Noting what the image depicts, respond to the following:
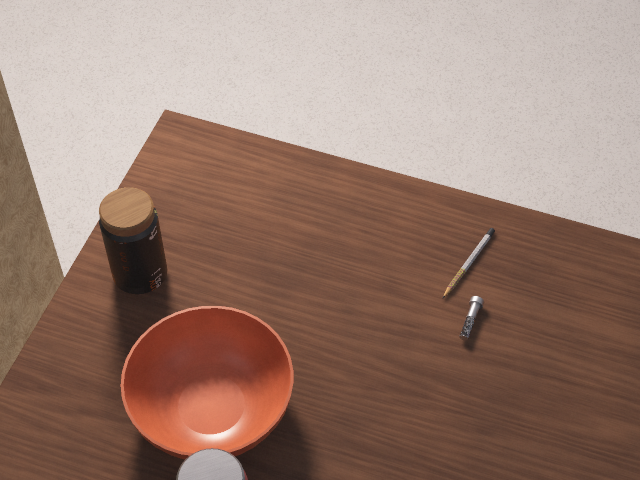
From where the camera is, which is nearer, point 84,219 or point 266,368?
point 266,368

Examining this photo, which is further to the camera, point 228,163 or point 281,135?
point 281,135

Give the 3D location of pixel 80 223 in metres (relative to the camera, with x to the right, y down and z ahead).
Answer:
(-0.450, -0.031, 2.189)

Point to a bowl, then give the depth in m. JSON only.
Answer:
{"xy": [207, 381], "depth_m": 1.225}

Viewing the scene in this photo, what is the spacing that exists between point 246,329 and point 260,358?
0.03m

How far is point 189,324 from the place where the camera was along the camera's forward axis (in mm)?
1224

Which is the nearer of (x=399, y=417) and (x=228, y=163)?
(x=399, y=417)

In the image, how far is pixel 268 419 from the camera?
1.18 metres

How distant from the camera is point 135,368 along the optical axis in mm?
1192

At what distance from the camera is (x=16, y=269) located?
5.733 ft

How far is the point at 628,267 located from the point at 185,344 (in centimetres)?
50.5

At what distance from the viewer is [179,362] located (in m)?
1.23

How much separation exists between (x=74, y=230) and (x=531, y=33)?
1.05 metres

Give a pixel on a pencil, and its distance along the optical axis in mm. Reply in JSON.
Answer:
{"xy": [469, 261], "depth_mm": 1314}

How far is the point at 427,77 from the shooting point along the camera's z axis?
241.7 centimetres

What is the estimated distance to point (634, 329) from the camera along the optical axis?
1.27m

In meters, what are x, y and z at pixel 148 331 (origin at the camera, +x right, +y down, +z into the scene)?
(-0.176, 0.094, 1.197)

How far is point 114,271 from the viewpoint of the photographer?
1.27 meters

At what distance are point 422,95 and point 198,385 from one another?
1.29m
